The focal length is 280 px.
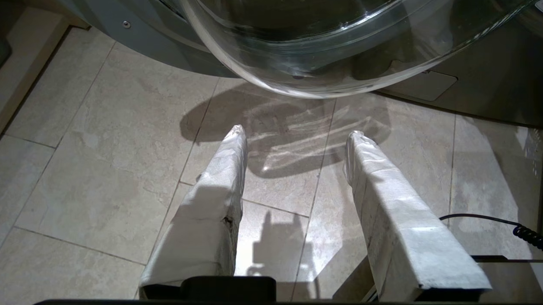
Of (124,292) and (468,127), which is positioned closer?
(124,292)

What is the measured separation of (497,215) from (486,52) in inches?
15.57

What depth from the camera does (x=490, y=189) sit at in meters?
0.705

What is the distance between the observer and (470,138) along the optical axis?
0.751 m

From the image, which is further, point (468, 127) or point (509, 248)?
point (468, 127)

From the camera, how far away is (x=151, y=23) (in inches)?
10.93

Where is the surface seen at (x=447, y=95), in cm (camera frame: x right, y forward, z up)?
(44.5, 70.7, 14.5)

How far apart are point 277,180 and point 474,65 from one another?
0.502 meters

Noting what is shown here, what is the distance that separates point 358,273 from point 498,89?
1.757 ft

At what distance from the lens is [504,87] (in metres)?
0.638

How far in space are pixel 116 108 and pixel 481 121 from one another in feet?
3.270

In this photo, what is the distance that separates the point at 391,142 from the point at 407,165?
7.3cm

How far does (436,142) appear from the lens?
2.448 feet

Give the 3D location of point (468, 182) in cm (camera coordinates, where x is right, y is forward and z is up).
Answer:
(50.4, 71.1, -7.6)

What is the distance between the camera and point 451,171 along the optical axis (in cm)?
72.0

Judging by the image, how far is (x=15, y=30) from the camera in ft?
2.516

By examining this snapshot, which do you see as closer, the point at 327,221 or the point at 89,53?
the point at 327,221

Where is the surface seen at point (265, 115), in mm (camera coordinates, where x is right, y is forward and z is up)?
(-18, 760, 101)

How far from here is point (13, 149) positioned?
72.0 cm

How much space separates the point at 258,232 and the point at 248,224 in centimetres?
3.1

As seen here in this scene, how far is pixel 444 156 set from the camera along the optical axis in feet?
2.404
